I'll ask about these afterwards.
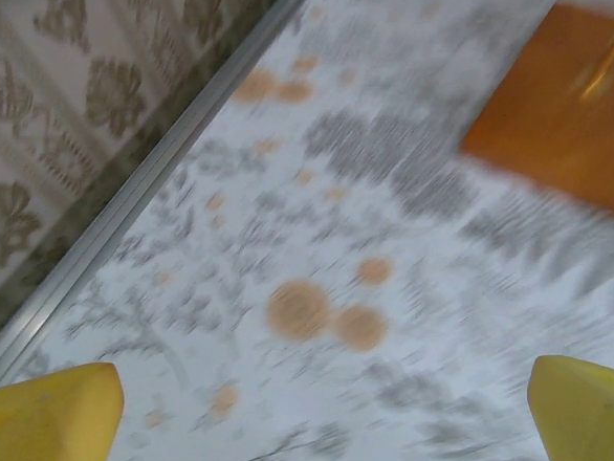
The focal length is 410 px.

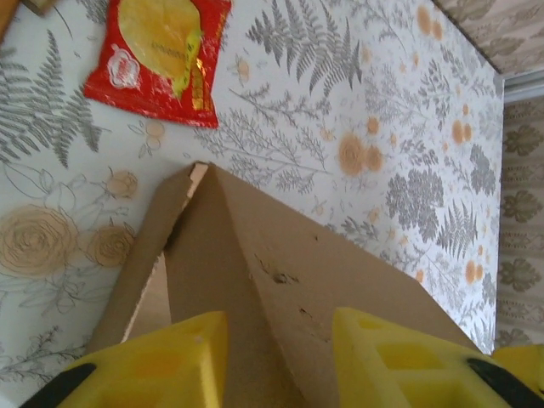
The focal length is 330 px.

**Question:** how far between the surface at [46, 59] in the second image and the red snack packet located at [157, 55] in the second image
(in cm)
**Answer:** 6.2

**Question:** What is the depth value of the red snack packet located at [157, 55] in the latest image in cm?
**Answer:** 21.3

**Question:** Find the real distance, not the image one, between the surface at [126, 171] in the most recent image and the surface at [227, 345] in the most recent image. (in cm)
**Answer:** 16.1

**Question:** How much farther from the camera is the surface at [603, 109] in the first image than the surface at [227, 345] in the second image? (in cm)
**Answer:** 20.1

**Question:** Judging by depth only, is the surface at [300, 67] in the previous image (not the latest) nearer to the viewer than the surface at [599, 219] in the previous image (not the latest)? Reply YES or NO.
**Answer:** NO

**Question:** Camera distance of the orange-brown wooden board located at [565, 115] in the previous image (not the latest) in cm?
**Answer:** 29.5

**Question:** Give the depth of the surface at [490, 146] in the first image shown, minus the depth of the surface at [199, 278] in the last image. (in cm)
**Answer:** 13.1

